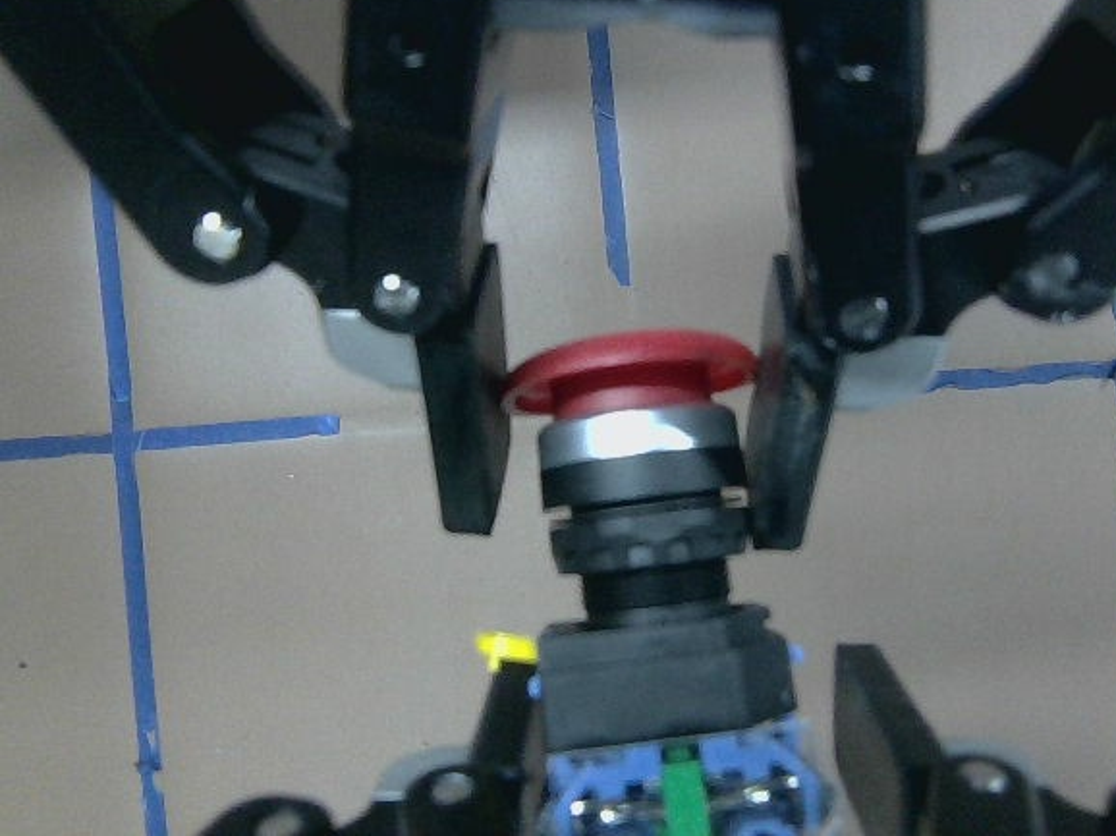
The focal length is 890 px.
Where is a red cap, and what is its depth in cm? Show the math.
Pixel: (638, 367)
Edge pixels: (624, 332), (633, 407)
Span in pixels = sqrt((633 - 624)**2 + (407 - 332)**2) = 76 px
True span ~ 1.0 cm
Distance = focal length * true span / span in pixels = 890 * 1.0 / 76 = 11.7 cm
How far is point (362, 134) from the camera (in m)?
0.085
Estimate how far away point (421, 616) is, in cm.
42.3
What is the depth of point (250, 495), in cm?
42.2
